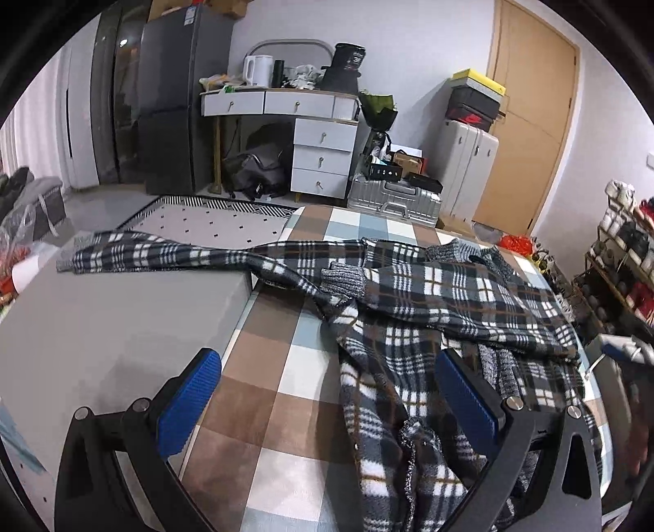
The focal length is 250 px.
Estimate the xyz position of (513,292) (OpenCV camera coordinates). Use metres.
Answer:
(0.330, 0.021, 0.361)

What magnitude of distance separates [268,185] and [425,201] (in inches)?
36.65

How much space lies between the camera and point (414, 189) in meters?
1.13

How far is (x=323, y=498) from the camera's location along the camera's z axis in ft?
0.49

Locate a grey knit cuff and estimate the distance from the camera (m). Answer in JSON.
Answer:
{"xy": [343, 280], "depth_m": 0.292}

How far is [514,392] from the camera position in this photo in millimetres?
205

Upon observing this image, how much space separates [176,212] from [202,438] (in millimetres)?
1523

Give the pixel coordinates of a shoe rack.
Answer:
(626, 254)

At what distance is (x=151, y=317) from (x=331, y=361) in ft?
0.62

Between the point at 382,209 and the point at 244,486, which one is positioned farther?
the point at 382,209

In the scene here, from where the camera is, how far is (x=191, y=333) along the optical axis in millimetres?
204

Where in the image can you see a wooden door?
(527, 123)

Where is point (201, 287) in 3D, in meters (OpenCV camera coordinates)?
(-0.132, 0.007, 0.245)

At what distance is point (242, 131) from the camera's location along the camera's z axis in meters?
1.50

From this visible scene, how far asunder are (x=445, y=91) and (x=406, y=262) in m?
1.72

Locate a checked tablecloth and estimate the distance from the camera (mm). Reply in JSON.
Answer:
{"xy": [286, 368], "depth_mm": 240}

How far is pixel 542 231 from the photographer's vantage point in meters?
1.62

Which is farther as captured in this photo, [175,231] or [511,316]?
[175,231]

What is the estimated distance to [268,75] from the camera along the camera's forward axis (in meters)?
0.98

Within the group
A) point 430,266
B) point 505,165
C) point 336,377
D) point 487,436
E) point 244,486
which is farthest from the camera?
point 505,165

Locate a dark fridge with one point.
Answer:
(172, 111)

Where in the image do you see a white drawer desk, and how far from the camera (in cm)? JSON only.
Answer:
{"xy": [319, 135], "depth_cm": 117.2}

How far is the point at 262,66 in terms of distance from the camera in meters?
0.93
